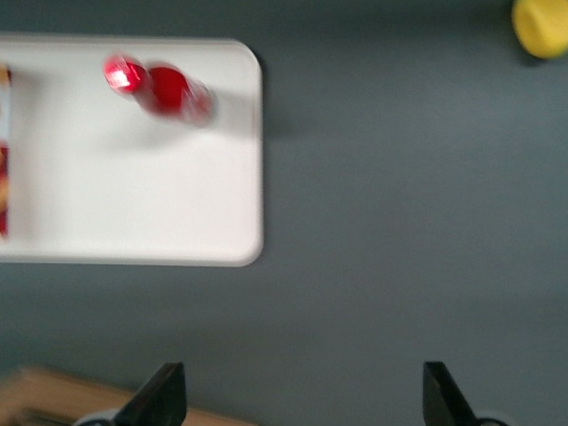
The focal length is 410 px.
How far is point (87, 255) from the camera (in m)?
0.514
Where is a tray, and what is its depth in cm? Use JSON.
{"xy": [143, 199], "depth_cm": 50.6}
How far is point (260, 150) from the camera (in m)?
0.500
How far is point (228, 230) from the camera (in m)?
0.510
